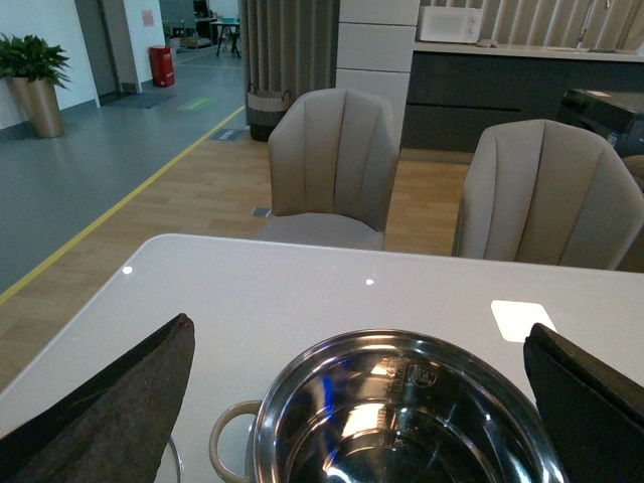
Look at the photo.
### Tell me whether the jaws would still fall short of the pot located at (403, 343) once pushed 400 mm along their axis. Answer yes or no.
No.

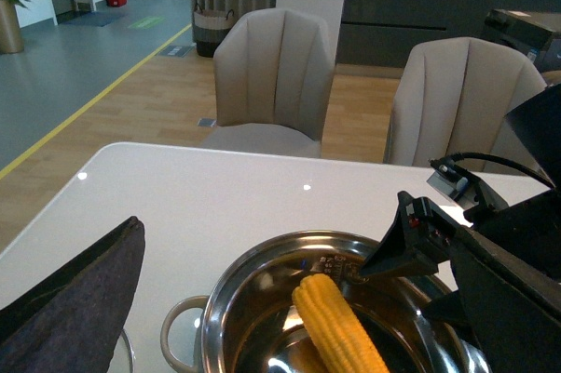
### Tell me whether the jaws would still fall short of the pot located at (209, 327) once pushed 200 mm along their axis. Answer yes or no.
No.

